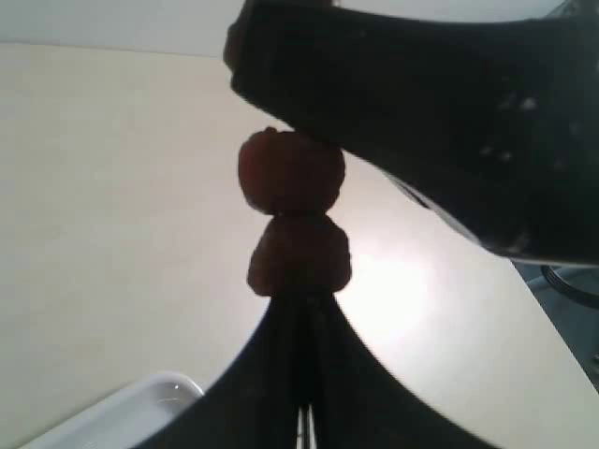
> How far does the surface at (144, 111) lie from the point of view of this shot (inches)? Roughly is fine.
Approximately 16 in.
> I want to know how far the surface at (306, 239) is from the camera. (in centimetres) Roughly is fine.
Close to 11 cm.
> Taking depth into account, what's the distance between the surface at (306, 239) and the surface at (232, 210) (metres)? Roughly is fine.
Somewhere around 0.31 m.
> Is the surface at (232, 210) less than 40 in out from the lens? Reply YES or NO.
YES.
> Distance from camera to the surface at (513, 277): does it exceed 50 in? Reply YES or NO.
NO.
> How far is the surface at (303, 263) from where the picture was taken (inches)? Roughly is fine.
The camera is 4 in from the surface at (303, 263).
